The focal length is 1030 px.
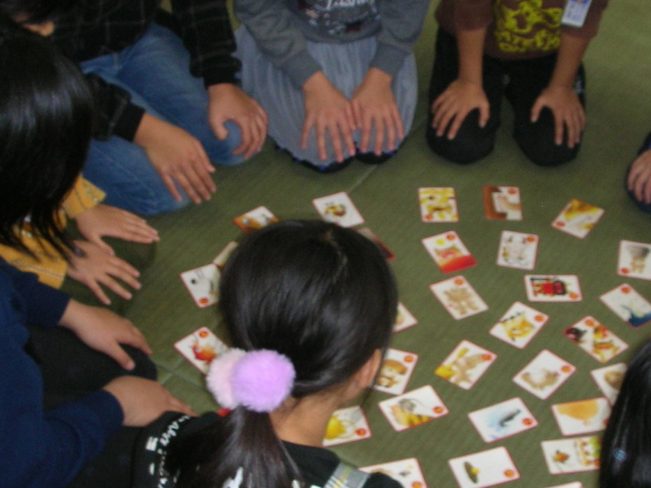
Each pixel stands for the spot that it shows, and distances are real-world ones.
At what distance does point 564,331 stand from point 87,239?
1169 millimetres

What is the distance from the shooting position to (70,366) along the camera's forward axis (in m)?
2.11

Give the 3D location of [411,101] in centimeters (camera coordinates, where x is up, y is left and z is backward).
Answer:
(41, -25, -294)

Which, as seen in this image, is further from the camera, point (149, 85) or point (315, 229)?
point (149, 85)

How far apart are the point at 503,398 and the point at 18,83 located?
54.2 inches

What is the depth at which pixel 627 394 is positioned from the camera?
51.7 inches

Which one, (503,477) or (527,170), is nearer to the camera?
(503,477)

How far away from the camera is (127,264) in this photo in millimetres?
2476

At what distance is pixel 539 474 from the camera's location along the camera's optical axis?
2.22 meters

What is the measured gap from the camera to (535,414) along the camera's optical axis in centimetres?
233

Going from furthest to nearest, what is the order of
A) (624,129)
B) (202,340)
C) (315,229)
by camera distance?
(624,129) > (202,340) > (315,229)

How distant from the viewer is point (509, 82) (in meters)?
3.02

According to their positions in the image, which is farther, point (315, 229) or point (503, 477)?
point (503, 477)

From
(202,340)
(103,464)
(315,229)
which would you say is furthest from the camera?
(202,340)

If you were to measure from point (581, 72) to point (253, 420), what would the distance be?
6.82 ft

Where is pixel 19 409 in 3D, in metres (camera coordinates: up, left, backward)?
(-0.25, 0.46, -1.60)

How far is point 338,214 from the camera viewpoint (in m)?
2.76

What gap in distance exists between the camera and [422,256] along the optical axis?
2.67 meters

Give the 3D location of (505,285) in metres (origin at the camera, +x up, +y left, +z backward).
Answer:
(-0.11, -0.46, -2.60)

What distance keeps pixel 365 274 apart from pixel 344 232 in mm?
70

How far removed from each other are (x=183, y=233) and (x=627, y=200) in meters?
1.22

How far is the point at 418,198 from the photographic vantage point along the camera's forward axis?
283cm

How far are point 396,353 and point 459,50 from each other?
3.13 ft
